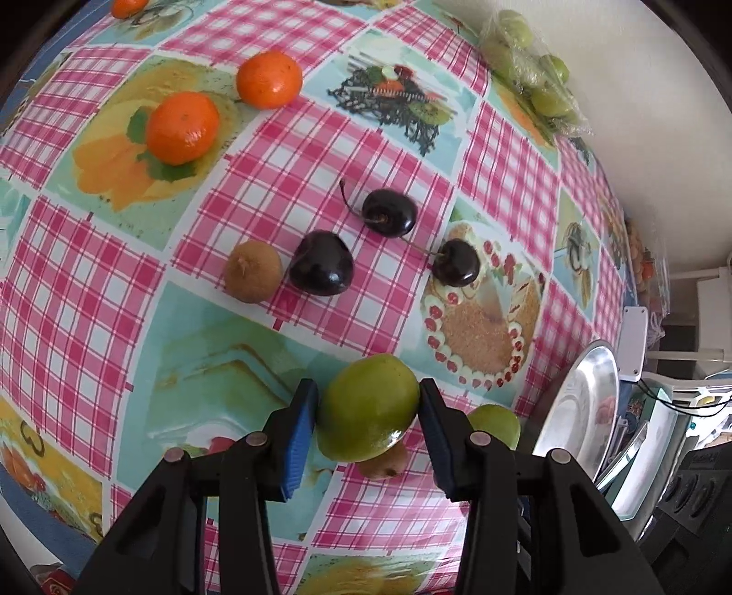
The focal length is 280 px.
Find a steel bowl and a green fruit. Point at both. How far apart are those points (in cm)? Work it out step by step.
Steel bowl: at (575, 412), depth ≈ 23.9 cm
Green fruit: at (367, 410), depth ≈ 10.3 cm
Difference in the image plane ≈ 25.0 cm
Depth difference = 23.9 − 10.3 = 13.6 cm
Distance = √(difference in the image plane² + depth difference²) = √(25.0² + 13.6²) = 28.5 cm
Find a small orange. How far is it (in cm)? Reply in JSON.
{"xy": [181, 131], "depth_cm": 8.3}
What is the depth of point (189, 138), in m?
0.09
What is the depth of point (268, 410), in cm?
12.3
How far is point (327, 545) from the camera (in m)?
0.13
